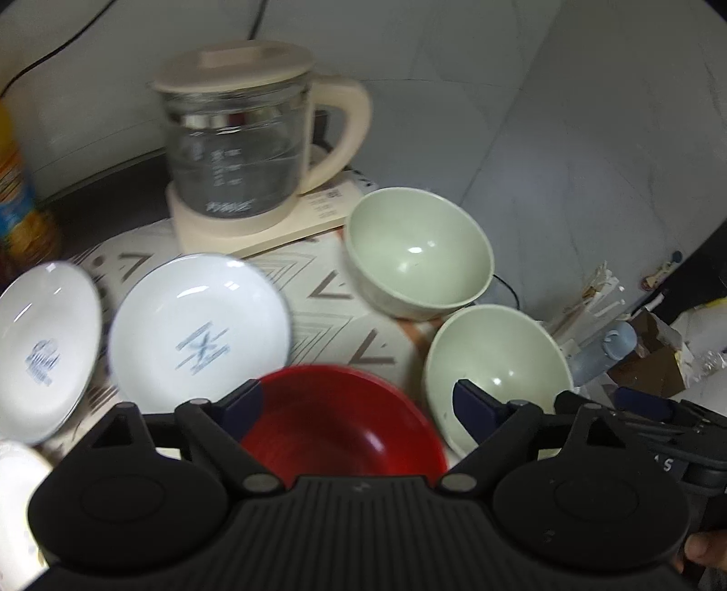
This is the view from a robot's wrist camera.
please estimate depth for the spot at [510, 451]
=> about 0.070 m
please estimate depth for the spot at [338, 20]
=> about 0.341 m
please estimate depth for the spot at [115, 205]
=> about 0.341 m
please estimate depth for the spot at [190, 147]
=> about 0.237 m
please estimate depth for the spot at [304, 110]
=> about 0.268 m
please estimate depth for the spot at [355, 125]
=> about 0.307 m
